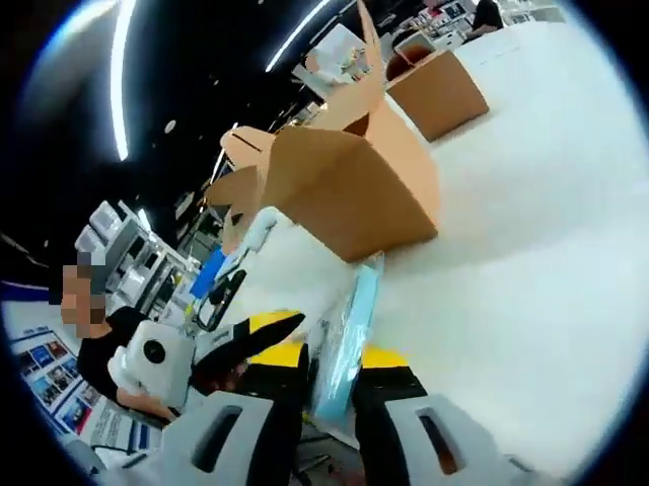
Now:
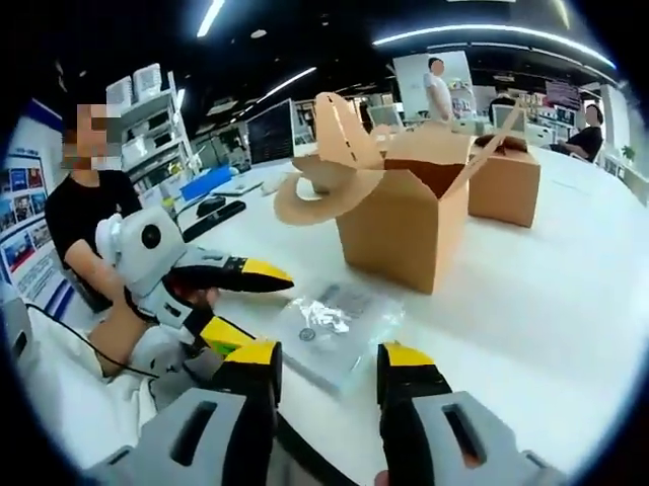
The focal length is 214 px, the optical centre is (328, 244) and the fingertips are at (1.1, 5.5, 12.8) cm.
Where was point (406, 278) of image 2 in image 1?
[403, 239]
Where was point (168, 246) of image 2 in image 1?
[176, 350]
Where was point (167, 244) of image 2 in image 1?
[174, 349]
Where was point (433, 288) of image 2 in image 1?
[435, 228]
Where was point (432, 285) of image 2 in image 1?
[432, 226]
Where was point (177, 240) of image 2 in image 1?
[182, 340]
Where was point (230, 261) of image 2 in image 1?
[236, 329]
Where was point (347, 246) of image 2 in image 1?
[335, 247]
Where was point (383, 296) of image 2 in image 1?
[394, 268]
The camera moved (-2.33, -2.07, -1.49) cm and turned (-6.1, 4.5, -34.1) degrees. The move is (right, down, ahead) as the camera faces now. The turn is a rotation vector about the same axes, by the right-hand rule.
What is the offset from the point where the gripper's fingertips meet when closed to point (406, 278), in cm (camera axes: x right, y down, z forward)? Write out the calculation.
Same point in image 1: (403, 239)
Lens distortion: small
Without the rotation = (403, 239) rotated by (6.1, -4.5, 34.1) degrees = (382, 255)
Shift in x = 382 − 406 = -24 px
Pixels from centre = 382 − 328 = 54 px
Depth = (focal length × move right − pixels from centre × move ahead) ÷ shift = (214 × (-2.33) − 54 × (-1.49)) ÷ (-24) = (-498.62 − (-80.46)) ÷ (-24) = -418.16 ÷ (-24) = 17.4 cm
Right of the camera ≈ 6.7 cm
Down from the camera ≈ 3.0 cm
From the fingertips = (right, down, depth) − fingertips = (6.7, 3.0, 17.4) − (1.1, 5.5, 12.8) = (5.6, -2.5, 4.6) cm
If I closed now, would that point be between the fingertips? no
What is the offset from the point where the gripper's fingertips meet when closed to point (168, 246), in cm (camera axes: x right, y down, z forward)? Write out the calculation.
Same point in image 1: (176, 350)
Lens distortion: too large to triangulate
Depth ≈ 16.2 cm
Right of the camera ≈ -15.2 cm
Down from the camera ≈ 0.2 cm
From the fingertips = (right, down, depth) − fingertips = (-15.2, 0.2, 16.2) − (1.1, 5.5, 12.8) = (-16.3, -5.3, 3.4) cm
If I closed now, would that point be between the fingertips? no
